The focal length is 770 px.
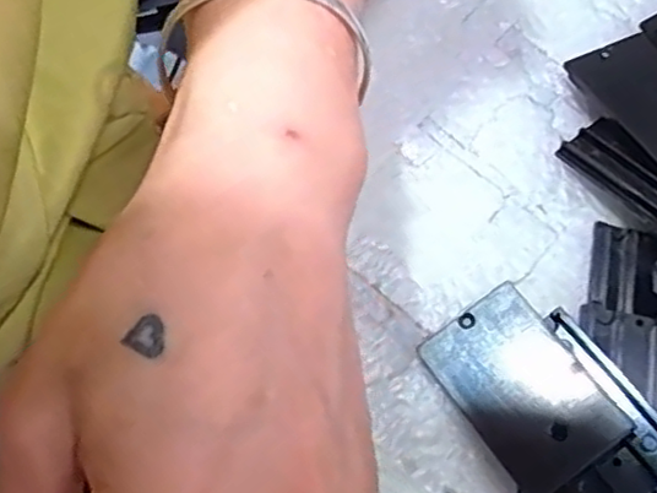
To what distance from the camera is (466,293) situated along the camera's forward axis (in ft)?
0.820

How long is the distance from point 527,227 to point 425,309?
0.048 m

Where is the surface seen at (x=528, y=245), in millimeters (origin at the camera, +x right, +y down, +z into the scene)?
(67, 0, 261)

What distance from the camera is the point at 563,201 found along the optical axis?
0.873ft

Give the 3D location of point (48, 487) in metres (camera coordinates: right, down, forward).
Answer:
(-0.057, 0.049, 0.160)

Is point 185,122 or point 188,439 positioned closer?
point 188,439

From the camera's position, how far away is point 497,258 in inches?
10.08

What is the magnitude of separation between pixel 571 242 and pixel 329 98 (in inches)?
4.80

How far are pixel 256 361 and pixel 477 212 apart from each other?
13.4cm

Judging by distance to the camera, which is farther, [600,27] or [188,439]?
[600,27]

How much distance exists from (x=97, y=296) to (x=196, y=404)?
31 millimetres

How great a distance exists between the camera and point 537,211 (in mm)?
265

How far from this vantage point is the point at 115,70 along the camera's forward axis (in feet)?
0.905

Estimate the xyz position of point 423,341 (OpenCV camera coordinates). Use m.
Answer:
(0.030, 0.030, 0.245)

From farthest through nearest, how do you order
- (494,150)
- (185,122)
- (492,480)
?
(494,150), (492,480), (185,122)

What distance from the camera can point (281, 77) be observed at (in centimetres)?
17.0

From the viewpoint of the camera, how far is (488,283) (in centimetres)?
25.2

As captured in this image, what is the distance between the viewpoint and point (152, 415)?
140 millimetres

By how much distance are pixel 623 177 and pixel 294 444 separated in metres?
0.167

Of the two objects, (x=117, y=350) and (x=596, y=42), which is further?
(x=596, y=42)

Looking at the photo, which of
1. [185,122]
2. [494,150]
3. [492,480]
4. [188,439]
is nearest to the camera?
[188,439]

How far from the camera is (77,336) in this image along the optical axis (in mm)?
152

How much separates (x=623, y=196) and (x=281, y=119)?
0.145 metres
